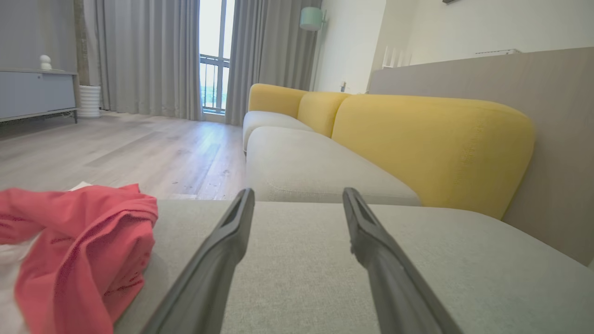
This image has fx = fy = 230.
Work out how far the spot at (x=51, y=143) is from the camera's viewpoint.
It's roughly 62.6 in from the lens.
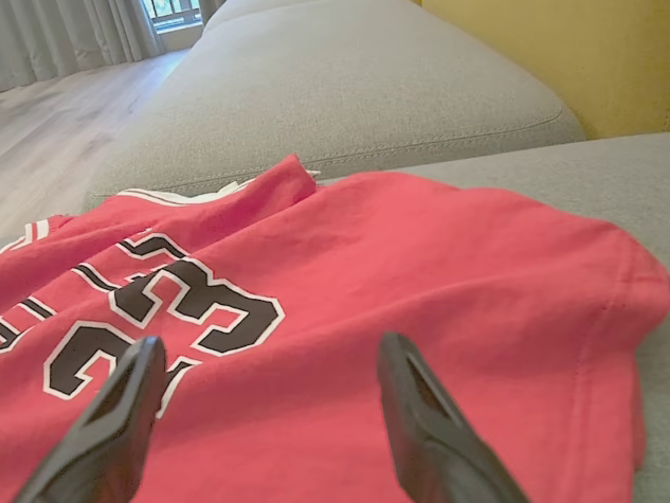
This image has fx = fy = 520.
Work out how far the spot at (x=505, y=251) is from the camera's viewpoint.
It's roughly 9.0 in from the lens.
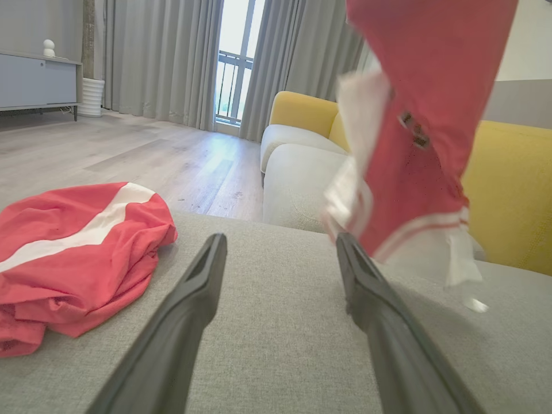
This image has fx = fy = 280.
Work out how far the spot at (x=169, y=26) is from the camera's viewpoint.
It's roughly 128.5 in from the lens.
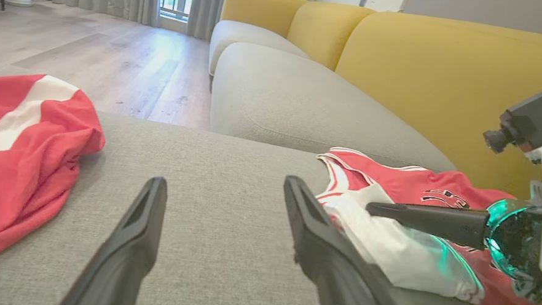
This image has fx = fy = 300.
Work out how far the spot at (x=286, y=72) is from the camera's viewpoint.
It's roughly 40.5 in from the lens.
